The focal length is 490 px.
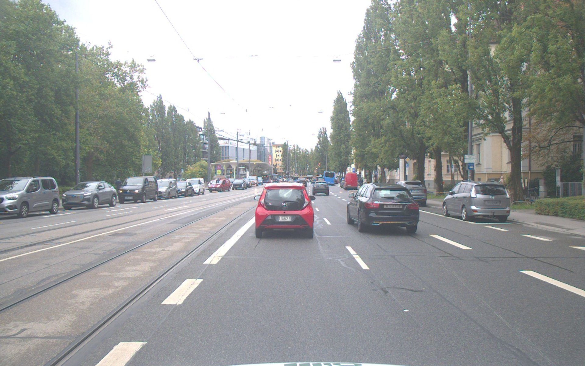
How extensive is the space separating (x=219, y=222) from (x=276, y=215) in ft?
19.5

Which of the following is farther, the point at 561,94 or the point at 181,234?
the point at 561,94

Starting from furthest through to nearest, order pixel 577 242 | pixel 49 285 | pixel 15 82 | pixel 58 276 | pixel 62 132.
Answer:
pixel 62 132
pixel 15 82
pixel 577 242
pixel 58 276
pixel 49 285

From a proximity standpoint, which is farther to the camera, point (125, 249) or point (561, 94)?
point (561, 94)

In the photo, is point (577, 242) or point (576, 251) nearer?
point (576, 251)

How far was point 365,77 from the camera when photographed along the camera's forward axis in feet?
255

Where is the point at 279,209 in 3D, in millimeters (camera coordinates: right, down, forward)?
(-451, 726, 12765)

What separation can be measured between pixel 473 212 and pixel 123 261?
14.7m

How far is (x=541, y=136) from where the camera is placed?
3965 centimetres

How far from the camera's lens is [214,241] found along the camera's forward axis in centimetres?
1261

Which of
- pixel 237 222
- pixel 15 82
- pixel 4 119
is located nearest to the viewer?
pixel 237 222

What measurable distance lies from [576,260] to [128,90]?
68.0m

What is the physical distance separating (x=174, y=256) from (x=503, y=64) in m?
19.5

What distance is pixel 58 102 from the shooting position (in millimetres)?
42541

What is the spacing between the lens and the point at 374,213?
550 inches

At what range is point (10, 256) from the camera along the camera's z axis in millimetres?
10135

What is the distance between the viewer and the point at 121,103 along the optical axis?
2509 inches

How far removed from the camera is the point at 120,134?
212ft

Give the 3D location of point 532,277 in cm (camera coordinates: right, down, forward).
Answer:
(392, 154, 819)

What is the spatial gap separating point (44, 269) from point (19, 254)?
2400 millimetres

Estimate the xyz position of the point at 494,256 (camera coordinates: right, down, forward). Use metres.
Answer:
(4.25, 1.57, 10.58)

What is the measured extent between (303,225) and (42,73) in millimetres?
33880

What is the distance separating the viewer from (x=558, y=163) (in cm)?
4399
